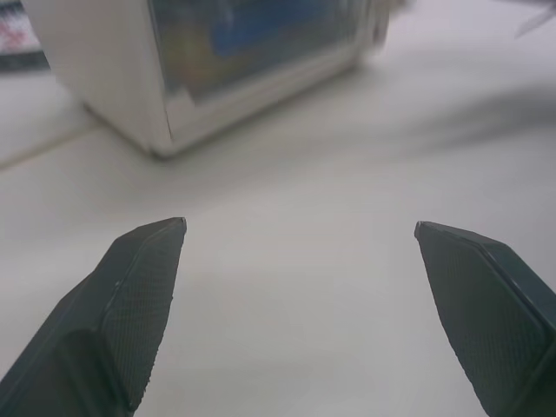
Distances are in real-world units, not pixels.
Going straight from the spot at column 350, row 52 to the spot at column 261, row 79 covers 13 centimetres.
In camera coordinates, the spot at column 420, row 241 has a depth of 10 centimetres.
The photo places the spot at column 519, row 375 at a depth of 6 centimetres.
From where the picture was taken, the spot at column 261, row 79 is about 29 centimetres away.
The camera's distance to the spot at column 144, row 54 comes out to 21 centimetres.
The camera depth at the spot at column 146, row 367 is 7 centimetres.
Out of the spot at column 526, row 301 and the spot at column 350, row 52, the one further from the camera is the spot at column 350, row 52.
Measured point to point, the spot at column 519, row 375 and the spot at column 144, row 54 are 23 centimetres apart.
